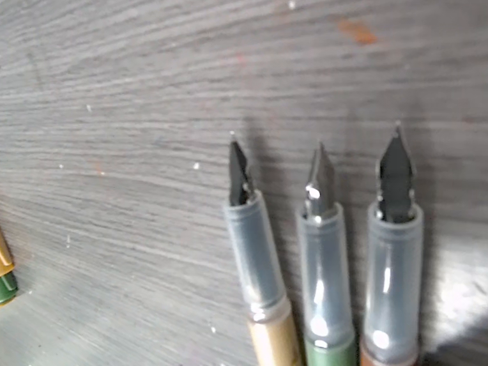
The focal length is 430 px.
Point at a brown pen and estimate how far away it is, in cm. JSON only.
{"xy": [395, 216], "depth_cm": 8.0}
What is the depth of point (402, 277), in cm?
8.1
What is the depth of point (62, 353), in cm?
26.5
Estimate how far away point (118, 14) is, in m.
0.120
